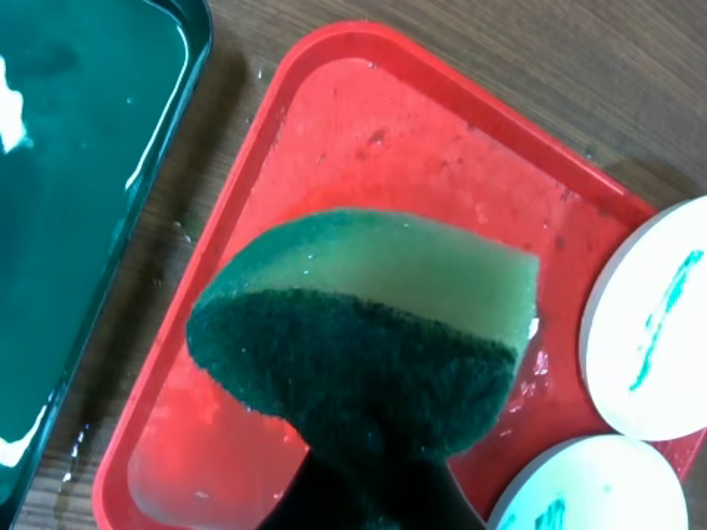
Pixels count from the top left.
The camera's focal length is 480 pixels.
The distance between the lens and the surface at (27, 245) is 21.9 centimetres.
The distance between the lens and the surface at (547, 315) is 31.1 centimetres.
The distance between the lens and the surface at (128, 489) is 25.3 centimetres.
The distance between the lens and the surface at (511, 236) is 29.1 centimetres.
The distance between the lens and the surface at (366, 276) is 7.2 centimetres.
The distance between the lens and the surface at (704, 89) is 32.0 centimetres.
